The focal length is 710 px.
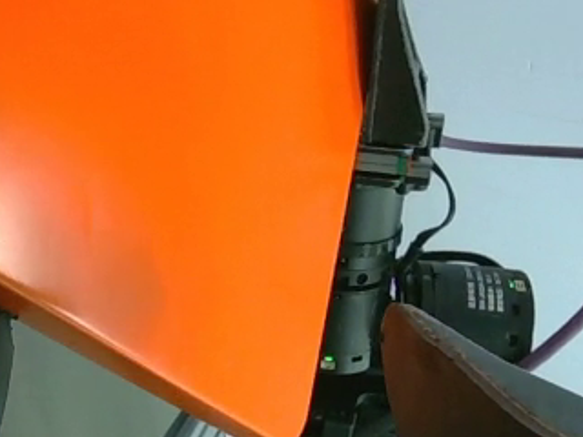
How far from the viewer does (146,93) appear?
0.509 ft

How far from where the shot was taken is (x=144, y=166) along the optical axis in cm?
15.4

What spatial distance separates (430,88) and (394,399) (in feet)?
2.205

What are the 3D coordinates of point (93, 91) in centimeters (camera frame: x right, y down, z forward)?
(-4.0, -2.6, 14.0)

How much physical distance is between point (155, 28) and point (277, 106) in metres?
0.061

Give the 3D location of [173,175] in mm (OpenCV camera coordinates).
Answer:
(-27, -10, 163)

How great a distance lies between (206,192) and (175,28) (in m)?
0.040

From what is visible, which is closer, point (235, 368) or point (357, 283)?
point (235, 368)

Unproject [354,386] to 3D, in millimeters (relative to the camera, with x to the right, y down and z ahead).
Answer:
(31, 87, 372)

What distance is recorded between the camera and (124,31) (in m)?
0.149

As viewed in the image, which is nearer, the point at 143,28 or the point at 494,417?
the point at 494,417

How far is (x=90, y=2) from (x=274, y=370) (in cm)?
11.3

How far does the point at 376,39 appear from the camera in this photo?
0.908 feet

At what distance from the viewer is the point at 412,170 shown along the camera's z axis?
299mm

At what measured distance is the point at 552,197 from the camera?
2.581 feet

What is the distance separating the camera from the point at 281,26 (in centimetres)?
21.7

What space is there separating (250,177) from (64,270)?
0.078 metres

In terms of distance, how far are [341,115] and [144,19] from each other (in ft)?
0.375

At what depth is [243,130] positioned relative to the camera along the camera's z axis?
0.635 ft

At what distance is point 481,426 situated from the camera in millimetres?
101

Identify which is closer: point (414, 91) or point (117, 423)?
point (414, 91)

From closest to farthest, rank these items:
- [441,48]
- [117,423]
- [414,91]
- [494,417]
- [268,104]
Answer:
[494,417], [268,104], [414,91], [117,423], [441,48]

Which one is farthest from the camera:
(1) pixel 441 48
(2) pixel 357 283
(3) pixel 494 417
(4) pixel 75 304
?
(1) pixel 441 48
